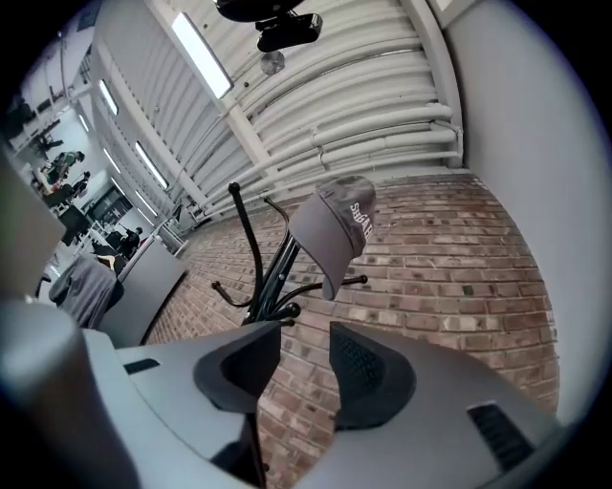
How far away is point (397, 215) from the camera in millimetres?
747

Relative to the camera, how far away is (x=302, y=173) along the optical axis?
1319mm

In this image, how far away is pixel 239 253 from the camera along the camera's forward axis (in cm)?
119.3

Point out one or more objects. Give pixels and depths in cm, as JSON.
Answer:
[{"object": "stand", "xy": [266, 278], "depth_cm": 32.9}, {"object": "cap", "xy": [335, 229], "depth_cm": 19.6}]

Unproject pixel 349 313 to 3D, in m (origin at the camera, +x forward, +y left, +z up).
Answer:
(0.511, -0.164, -0.252)

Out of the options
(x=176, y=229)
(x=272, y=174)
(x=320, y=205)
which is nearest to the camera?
(x=320, y=205)

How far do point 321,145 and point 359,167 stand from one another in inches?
13.93

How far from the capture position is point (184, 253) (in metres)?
2.271

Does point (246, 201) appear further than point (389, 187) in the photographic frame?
Yes

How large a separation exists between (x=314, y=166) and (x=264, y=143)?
2.801ft

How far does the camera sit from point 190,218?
9.442 feet

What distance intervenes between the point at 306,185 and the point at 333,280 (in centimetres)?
140.4

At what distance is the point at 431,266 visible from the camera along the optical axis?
47.8 centimetres

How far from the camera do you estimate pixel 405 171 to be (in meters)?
0.983

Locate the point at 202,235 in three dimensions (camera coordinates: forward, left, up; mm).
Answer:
(2407, 1973, 230)

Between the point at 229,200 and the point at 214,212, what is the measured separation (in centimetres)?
60.2

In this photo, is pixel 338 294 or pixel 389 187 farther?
pixel 389 187

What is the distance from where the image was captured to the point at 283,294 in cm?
69.9
